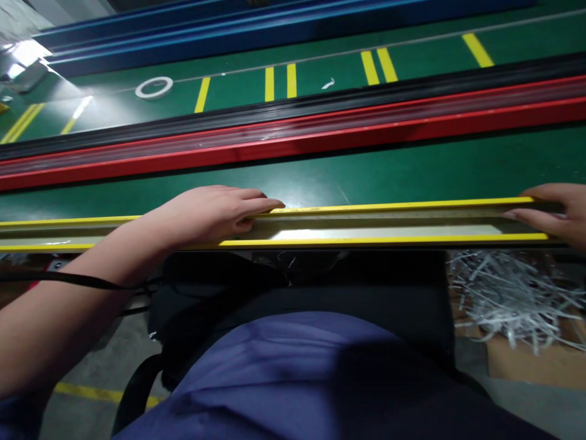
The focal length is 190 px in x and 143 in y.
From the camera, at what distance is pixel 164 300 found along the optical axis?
1.398 ft

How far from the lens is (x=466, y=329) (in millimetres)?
641

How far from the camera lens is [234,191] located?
0.230 meters

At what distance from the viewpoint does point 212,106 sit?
17.19 inches

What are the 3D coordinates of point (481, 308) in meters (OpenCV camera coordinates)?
(0.630, 0.394, 0.661)

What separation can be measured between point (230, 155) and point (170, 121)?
16.4 centimetres

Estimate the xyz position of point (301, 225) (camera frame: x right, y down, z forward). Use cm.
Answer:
(1.4, 1.1, 29.7)

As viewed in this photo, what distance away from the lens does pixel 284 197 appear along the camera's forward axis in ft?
1.071

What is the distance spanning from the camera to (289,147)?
0.310 meters

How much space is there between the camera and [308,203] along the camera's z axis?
1.028 ft

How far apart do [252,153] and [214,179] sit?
0.104 meters

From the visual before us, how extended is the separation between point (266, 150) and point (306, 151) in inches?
2.66

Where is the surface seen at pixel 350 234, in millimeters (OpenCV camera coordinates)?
(86, 28, 286)

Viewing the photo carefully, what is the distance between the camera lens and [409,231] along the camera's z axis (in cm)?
27.1

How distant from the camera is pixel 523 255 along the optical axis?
0.732 metres

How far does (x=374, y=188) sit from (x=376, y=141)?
3.80 inches
